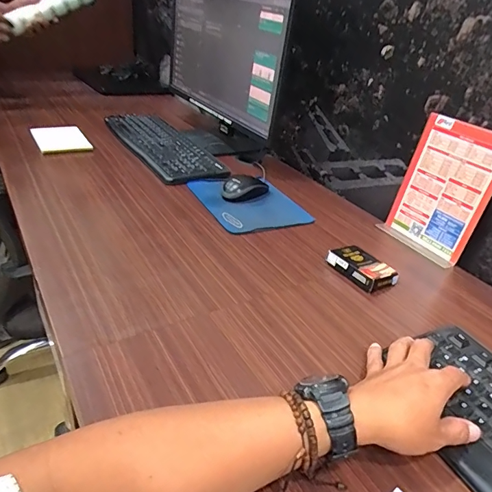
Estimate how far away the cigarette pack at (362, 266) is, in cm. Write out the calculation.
Endpoints: (330, 249), (390, 286)
True size ≈ 10.5 cm
Size in pixels = sqrt((390 - 330)^2 + (286 - 249)^2) = 70 px
Focal length ≈ 410 px
Distance from the camera = focal length * true size / size in pixels = 410 * 10.5 / 70 = 61.5 cm
